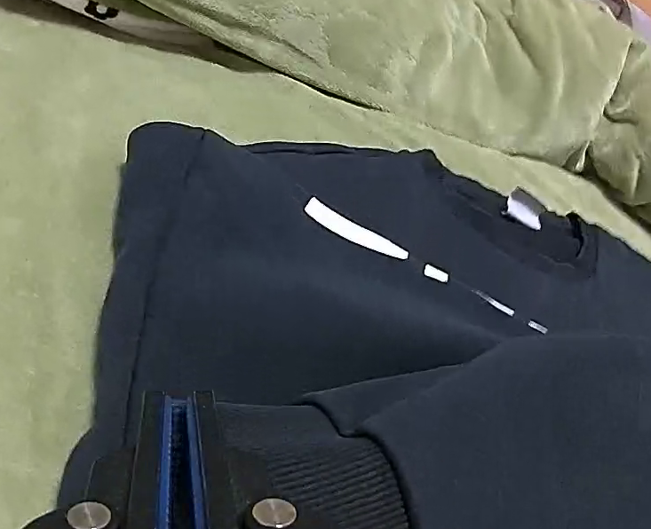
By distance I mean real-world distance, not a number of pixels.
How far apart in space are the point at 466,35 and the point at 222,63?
9.21 inches

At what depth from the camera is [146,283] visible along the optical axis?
0.188 metres

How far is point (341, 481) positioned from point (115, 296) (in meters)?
0.103

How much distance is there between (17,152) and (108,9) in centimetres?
18.2

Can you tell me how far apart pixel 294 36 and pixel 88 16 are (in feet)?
0.531

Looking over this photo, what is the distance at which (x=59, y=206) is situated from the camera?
0.751ft

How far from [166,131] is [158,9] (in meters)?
0.180

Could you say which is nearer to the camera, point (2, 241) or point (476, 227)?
point (2, 241)

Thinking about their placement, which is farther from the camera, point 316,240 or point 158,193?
point 316,240

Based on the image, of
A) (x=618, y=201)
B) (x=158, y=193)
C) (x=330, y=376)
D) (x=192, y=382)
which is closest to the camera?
(x=192, y=382)

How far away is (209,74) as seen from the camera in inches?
14.63

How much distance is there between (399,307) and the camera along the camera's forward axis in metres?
0.231

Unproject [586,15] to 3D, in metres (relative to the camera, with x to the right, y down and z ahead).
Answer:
(0.304, -0.261, 0.508)

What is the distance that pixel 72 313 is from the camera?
0.633 feet

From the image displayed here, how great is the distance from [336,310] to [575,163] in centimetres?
40.4

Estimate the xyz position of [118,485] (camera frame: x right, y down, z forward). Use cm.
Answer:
(-3.3, 3.8, 8.2)

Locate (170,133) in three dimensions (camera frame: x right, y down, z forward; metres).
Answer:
(-0.070, -0.061, 0.242)

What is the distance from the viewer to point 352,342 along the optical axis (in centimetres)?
20.7

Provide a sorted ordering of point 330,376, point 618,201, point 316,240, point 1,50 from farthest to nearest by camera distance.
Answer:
point 618,201
point 1,50
point 316,240
point 330,376

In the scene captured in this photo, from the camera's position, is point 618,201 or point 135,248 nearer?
point 135,248

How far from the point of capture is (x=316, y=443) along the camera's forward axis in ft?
0.558

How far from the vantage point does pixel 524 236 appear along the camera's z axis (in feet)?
1.196

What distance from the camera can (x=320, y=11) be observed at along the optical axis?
0.399 m
